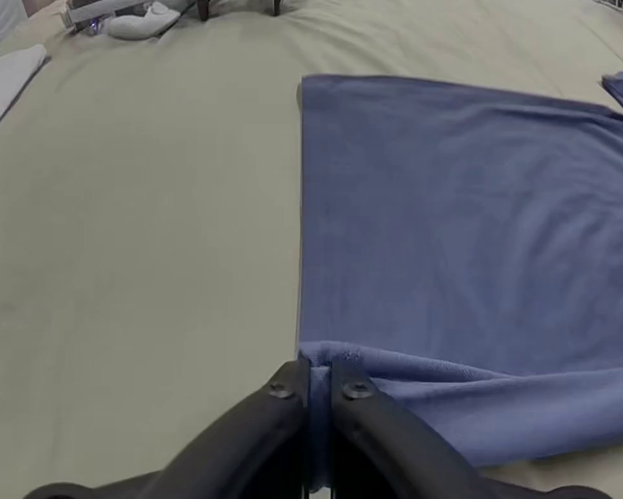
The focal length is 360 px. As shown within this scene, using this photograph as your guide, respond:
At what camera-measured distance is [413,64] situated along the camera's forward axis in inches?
15.61

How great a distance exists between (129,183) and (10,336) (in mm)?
165

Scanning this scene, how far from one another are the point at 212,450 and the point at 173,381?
155mm

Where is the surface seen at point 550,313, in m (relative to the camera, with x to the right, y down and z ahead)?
(0.170, 0.051, 0.223)

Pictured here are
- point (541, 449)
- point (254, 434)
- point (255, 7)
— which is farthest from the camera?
point (255, 7)

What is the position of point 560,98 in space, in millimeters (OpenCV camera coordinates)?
(322, -186, 367)

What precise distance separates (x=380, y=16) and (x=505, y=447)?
0.571 meters

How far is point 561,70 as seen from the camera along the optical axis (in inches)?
16.14

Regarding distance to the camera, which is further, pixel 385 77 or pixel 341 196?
pixel 385 77

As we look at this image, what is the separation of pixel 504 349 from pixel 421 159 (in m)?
0.174

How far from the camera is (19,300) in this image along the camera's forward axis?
229 millimetres

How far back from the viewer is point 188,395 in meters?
0.201

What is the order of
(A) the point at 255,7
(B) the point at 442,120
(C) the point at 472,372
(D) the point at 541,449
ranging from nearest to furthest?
(D) the point at 541,449, (C) the point at 472,372, (B) the point at 442,120, (A) the point at 255,7

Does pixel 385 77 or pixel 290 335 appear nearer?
pixel 290 335

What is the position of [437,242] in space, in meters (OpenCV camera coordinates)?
(0.092, -0.004, 0.257)

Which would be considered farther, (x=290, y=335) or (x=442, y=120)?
(x=442, y=120)

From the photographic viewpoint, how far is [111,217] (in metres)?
0.272

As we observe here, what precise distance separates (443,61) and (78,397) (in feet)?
1.674

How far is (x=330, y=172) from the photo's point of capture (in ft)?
0.967

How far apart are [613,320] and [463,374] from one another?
144mm

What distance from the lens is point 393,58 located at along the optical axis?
40.2 centimetres

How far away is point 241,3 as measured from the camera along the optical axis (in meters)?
0.521

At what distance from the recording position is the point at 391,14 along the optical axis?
488 millimetres
